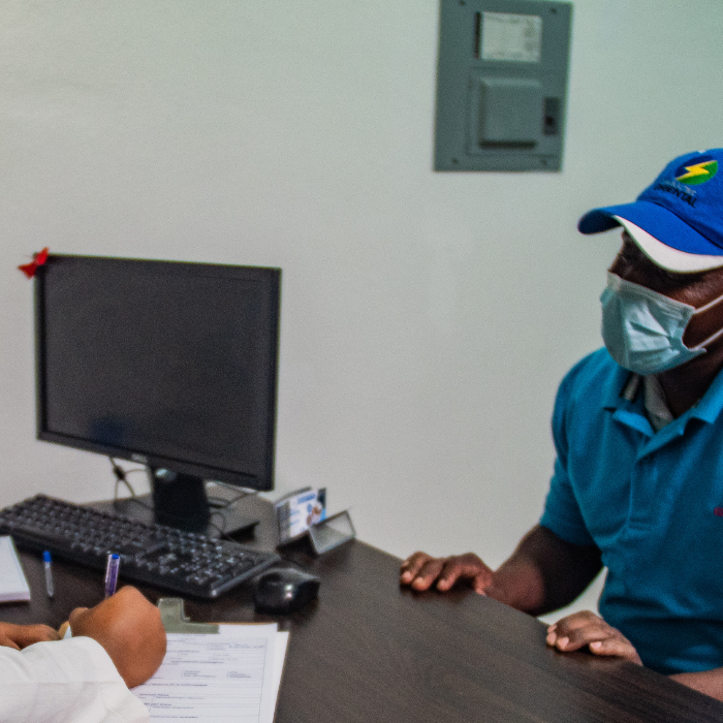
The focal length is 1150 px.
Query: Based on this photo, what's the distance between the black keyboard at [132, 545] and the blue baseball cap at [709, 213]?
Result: They're about 0.78 m apart.
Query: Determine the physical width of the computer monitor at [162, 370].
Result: Around 0.41 m across.
